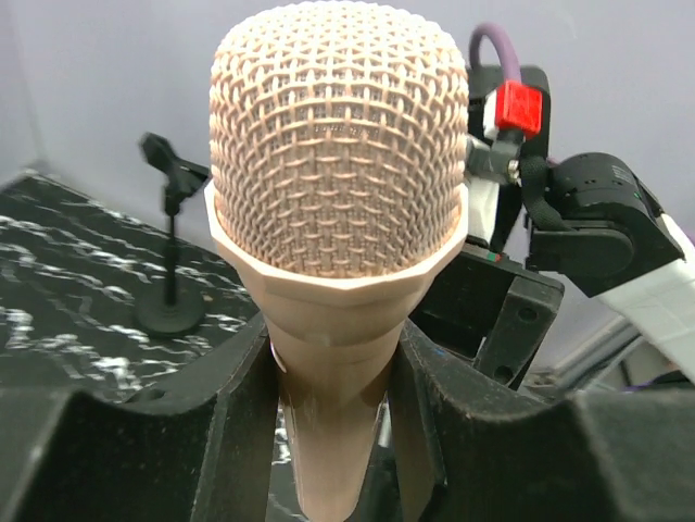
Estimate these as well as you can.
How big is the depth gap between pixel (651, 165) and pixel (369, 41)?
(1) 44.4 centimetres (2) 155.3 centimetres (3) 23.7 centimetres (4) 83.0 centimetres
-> 1
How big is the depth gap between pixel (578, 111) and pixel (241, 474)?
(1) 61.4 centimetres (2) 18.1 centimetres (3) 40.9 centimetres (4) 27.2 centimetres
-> 3
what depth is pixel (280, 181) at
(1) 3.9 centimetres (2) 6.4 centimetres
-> 2
